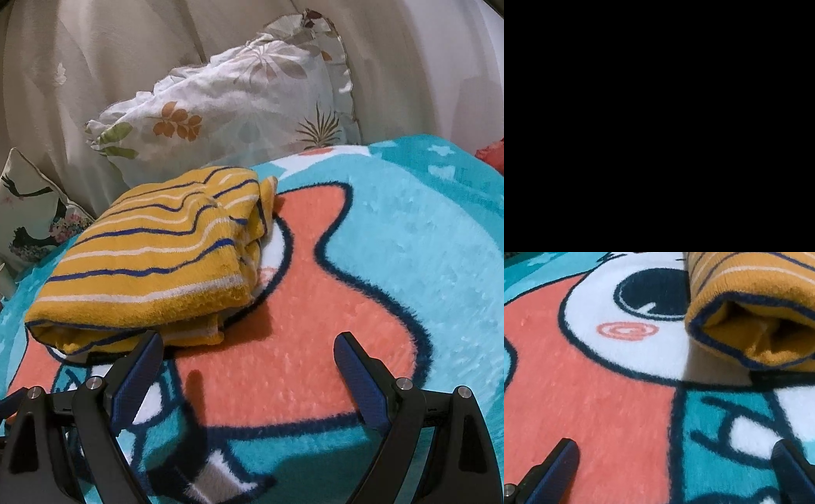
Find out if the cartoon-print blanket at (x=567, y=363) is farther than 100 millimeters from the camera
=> yes
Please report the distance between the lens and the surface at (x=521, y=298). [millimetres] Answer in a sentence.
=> In this image, the depth of the surface at (x=521, y=298) is roughly 230 millimeters.
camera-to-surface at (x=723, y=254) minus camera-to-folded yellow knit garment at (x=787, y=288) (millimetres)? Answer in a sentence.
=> Seen from the camera, the surface at (x=723, y=254) lies further off than the folded yellow knit garment at (x=787, y=288) by about 27 millimeters.
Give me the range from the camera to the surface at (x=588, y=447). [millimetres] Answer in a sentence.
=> Seen from the camera, the surface at (x=588, y=447) lies at a depth of 114 millimeters.
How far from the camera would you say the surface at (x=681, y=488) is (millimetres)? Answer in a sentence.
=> Looking through the camera, the surface at (x=681, y=488) is about 98 millimeters away.
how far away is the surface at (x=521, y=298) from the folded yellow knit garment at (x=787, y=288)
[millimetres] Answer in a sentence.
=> Measured point to point, the folded yellow knit garment at (x=787, y=288) and the surface at (x=521, y=298) are 274 millimeters apart.
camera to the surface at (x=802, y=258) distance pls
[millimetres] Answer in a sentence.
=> The surface at (x=802, y=258) appears at a camera distance of 106 millimeters.
